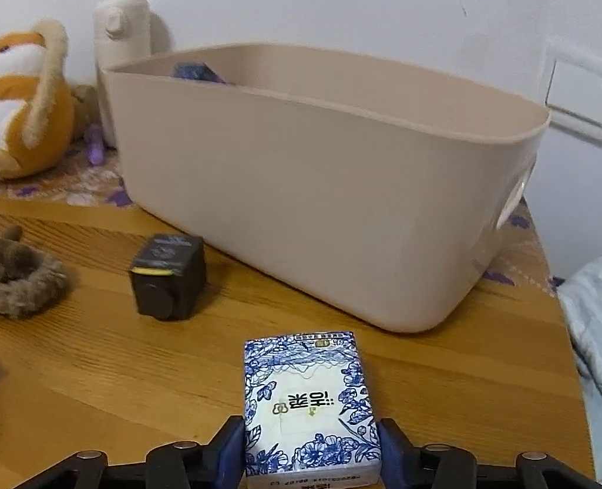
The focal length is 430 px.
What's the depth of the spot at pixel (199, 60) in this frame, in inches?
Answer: 14.8 inches from the camera.
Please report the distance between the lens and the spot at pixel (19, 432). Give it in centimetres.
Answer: Maybe 16.5 centimetres.
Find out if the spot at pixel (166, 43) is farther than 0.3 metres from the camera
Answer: Yes.
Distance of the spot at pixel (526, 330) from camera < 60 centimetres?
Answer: Yes.
